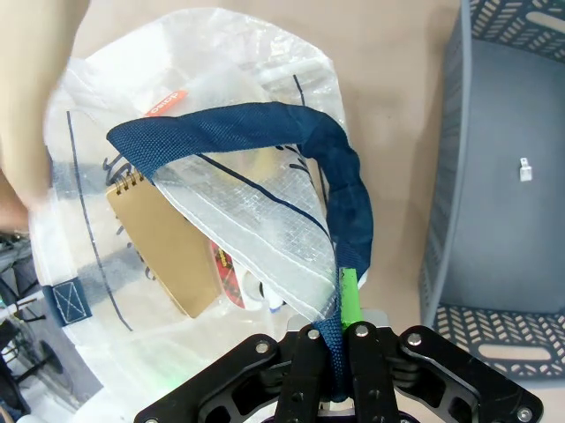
1. Which has the lower depth value, the surface at <215, 374> or the brown spiral notebook at <163, 246>? Answer in a sentence.
Between the surface at <215, 374> and the brown spiral notebook at <163, 246>, the one more in the foreground is the surface at <215, 374>.
2. Distance of the tiny white scrap at <526, 166> from the lens? Answer in a sentence.
From where the picture was taken, the tiny white scrap at <526, 166> is about 10.2 in away.
3. Which of the surface at <351, 129> and the surface at <71, 173> is at the front, depth-wise? Answer in a sentence.
Between the surface at <351, 129> and the surface at <71, 173>, the one more in the foreground is the surface at <71, 173>.
4. How far is it from the tiny white scrap at <526, 166> over to the brown spiral notebook at <163, 246>? Answer in a sentence.
The real-world distance between the tiny white scrap at <526, 166> and the brown spiral notebook at <163, 246> is approximately 14.3 in.
5. How far off is the surface at <11, 261> from whoever took this picture? Answer in a sentence.
The surface at <11, 261> lies at roughly 59.0 in from the camera.
